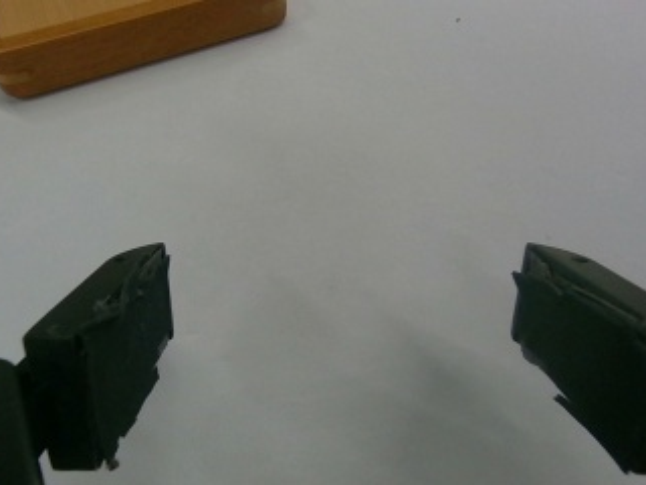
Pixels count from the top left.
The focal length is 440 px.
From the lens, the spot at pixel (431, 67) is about 187 mm away.
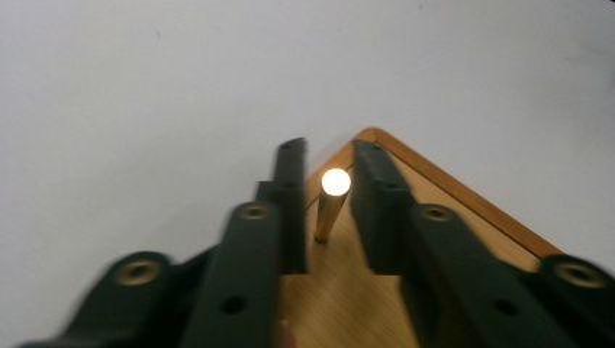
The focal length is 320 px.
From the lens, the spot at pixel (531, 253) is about 137 mm away.
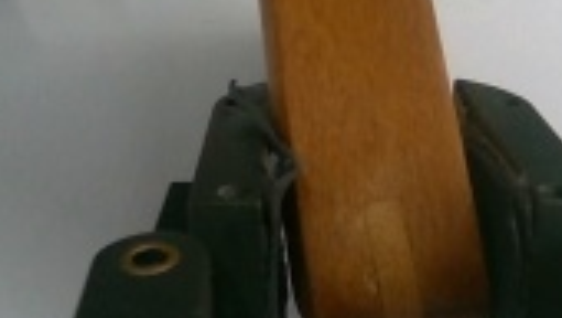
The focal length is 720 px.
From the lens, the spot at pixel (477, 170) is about 89 mm away.
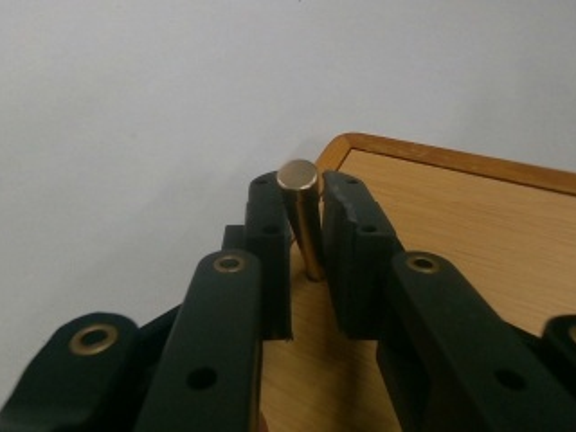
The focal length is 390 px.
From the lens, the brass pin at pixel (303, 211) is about 88 mm away.
